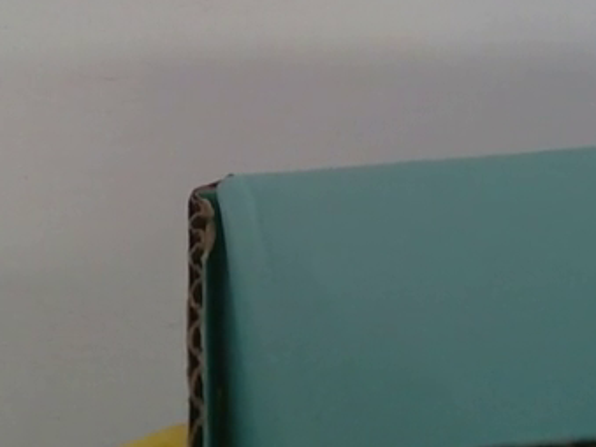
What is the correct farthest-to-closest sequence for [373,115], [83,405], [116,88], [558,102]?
[558,102]
[373,115]
[116,88]
[83,405]

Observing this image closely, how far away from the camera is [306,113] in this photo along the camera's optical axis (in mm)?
192

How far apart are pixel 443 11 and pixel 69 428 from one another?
0.169m

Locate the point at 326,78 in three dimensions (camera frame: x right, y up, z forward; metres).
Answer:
(0.008, 0.042, 0.199)

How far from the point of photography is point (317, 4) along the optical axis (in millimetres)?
209

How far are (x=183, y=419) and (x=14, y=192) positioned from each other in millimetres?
65

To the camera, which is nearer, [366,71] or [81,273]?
[81,273]

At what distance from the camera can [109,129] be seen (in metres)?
0.170

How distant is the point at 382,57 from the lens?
0.209 metres

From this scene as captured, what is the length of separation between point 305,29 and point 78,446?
13.1 centimetres

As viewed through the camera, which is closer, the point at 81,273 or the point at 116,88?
the point at 81,273

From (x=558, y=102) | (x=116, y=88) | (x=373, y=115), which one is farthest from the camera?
(x=558, y=102)

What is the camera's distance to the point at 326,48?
0.204 m

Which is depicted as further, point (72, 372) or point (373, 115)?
point (373, 115)

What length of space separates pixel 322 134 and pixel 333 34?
0.118ft

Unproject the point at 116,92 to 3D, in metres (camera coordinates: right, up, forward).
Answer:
(-0.047, 0.034, 0.175)

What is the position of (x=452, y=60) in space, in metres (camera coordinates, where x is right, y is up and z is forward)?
(0.047, 0.051, 0.218)

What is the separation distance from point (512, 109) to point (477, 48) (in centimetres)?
2.3

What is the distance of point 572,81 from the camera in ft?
0.761

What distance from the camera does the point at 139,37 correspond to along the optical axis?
0.184 meters

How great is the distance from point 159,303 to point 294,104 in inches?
2.73

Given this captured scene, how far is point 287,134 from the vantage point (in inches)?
7.37

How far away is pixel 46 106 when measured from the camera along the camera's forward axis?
6.56 inches
